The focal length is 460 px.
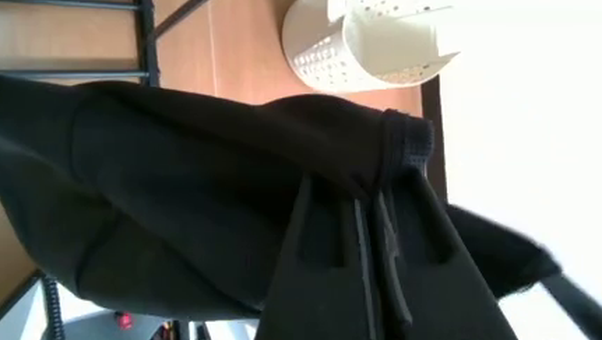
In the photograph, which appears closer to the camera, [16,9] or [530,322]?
[16,9]

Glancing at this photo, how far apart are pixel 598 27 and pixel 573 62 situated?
111 mm

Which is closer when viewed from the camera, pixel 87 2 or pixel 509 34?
pixel 87 2

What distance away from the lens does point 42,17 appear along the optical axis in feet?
3.391

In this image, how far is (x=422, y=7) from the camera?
135.9 cm

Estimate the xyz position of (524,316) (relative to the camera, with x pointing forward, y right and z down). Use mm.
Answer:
(1441, 714, 468)

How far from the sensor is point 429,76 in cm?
127.7

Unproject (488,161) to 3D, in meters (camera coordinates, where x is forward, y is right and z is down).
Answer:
(1.513, 0.632, -0.029)

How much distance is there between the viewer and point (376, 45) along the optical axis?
4.918 ft

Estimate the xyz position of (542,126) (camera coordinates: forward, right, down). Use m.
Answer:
(1.350, 0.737, -0.132)

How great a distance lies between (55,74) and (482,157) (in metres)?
1.283

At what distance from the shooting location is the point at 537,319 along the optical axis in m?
1.404

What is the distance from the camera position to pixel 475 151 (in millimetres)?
1550

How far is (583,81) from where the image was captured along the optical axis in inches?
48.97

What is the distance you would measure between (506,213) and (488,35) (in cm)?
59.1

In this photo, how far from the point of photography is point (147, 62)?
1.144 meters

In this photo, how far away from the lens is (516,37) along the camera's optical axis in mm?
1391

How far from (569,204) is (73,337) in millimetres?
1303

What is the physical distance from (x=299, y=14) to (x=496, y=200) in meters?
0.883

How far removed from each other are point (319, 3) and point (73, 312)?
886 mm
